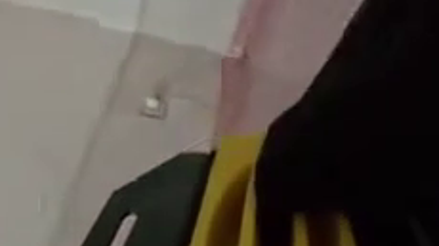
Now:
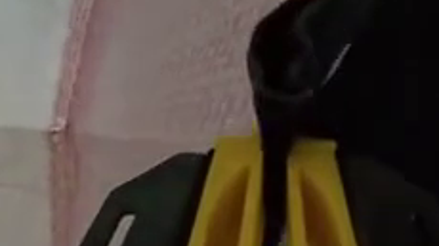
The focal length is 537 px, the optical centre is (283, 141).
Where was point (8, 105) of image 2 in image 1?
[191, 26]
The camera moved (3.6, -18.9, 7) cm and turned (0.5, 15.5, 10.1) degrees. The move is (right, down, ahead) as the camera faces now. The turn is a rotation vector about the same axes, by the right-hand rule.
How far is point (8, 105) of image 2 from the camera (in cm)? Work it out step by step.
Same point in image 1: (191, 26)
Lens distortion: too large to triangulate
Depth by eye: about 188.6 cm
